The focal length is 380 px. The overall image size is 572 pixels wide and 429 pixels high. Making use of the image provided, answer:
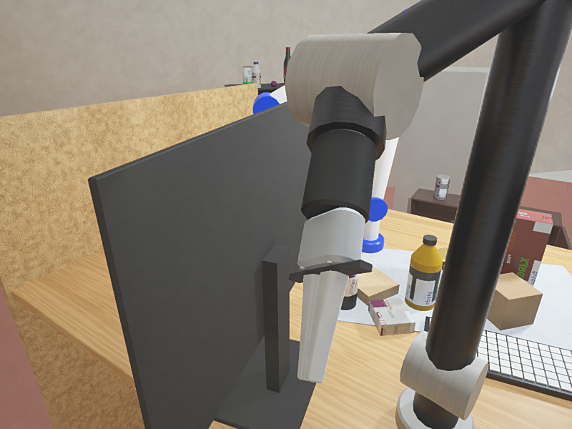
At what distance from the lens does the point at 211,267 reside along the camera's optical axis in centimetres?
43.4

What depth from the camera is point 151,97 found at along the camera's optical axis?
120.4 cm

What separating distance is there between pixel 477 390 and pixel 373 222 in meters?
0.610

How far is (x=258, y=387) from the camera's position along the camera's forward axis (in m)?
0.691

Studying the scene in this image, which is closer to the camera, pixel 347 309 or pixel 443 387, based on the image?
pixel 443 387

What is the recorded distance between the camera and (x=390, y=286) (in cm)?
93.9

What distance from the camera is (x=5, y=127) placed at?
0.894 metres

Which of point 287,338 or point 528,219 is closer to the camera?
point 287,338

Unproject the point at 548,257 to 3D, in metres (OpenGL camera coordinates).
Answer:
(0.775, -0.126, -1.126)

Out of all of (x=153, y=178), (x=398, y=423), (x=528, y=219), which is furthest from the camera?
(x=528, y=219)

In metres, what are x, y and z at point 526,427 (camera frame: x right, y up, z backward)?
(0.397, -0.352, -0.627)

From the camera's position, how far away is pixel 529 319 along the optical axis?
844mm

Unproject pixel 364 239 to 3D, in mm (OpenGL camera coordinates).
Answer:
(237, -77, -1150)

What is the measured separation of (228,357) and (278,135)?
0.326 m

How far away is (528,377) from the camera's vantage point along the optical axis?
0.696 meters

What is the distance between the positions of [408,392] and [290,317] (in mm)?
314

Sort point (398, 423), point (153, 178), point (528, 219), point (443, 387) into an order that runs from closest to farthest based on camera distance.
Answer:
point (153, 178)
point (443, 387)
point (398, 423)
point (528, 219)

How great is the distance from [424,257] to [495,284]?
34.9 cm

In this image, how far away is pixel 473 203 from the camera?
47.4 centimetres

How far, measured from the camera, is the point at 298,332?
2.750 ft

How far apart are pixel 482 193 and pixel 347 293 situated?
18.77 inches

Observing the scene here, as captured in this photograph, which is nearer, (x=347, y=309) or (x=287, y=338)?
(x=287, y=338)

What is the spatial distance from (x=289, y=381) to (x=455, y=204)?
1.533 m
